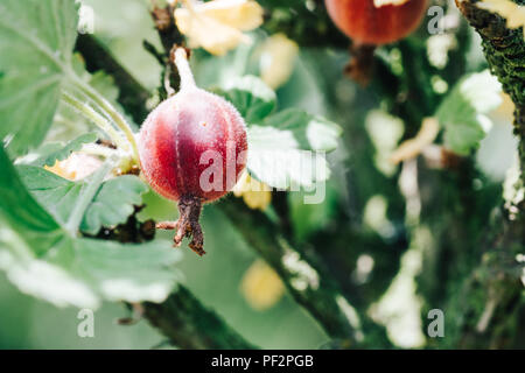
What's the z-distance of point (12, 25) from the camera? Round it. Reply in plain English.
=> Measured from the camera, point (12, 25) is 6 inches away.
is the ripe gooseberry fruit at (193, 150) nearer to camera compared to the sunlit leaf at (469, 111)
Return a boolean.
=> True
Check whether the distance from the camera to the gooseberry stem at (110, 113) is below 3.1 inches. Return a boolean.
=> False
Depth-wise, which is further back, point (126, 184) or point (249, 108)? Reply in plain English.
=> Looking at point (126, 184) and point (249, 108), the one further back is point (249, 108).
